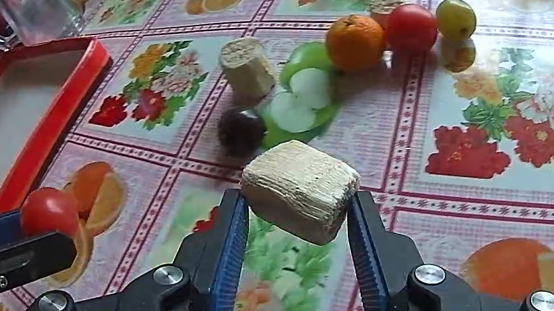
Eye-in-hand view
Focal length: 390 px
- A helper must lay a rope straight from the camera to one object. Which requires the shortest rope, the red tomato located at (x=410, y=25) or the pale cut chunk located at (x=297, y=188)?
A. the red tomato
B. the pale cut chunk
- B
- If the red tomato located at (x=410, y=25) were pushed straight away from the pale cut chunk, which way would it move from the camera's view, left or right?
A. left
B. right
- B
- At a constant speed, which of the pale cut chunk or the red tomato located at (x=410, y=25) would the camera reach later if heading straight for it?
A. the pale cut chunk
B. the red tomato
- B
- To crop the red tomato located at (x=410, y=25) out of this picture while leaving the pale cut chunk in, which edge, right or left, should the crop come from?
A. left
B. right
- B
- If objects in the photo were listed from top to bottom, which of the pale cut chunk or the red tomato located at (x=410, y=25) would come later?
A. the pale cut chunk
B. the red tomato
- A
